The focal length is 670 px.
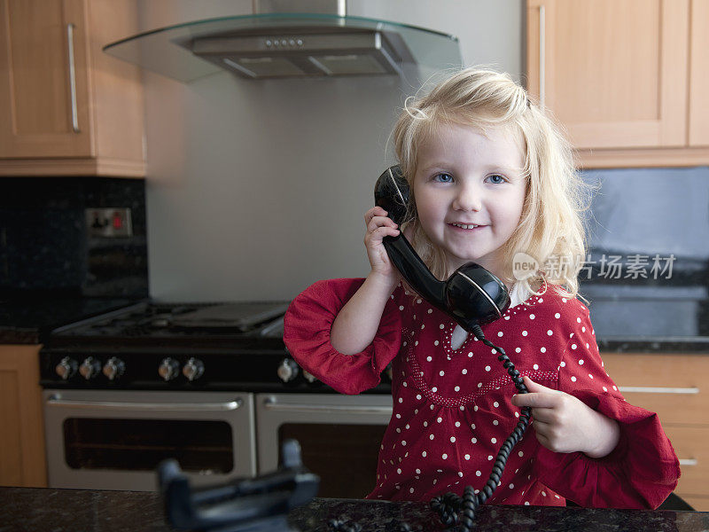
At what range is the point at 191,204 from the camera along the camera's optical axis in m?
2.47

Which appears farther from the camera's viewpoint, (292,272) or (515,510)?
(292,272)

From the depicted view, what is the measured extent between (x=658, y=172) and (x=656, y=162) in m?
0.32

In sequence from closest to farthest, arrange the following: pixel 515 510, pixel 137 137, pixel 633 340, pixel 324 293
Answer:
pixel 515 510
pixel 324 293
pixel 633 340
pixel 137 137

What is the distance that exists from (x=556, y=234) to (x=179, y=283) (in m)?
1.86

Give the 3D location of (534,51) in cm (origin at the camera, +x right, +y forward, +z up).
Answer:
(52, 193, 62)

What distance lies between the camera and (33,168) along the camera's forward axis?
2182 millimetres

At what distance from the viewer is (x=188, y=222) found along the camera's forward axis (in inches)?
97.5

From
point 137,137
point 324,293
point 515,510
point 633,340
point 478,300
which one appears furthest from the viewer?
point 137,137

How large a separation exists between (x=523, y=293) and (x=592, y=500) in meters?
0.28

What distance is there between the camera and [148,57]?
2.04 metres

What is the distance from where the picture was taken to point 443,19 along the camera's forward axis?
225 cm

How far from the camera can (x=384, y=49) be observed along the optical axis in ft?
6.19

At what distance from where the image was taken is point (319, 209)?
2.39m

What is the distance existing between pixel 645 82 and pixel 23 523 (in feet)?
6.07

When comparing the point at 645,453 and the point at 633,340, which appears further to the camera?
the point at 633,340

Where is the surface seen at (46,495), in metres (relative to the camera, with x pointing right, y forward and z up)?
(-0.31, 0.67, -0.23)

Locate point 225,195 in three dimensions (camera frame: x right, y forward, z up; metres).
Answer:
(-0.47, 2.45, 0.26)

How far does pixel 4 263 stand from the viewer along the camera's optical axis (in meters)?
2.54

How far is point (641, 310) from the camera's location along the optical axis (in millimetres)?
2051

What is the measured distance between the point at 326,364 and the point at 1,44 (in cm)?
183

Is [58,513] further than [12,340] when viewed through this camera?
No

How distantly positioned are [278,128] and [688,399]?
1.56m
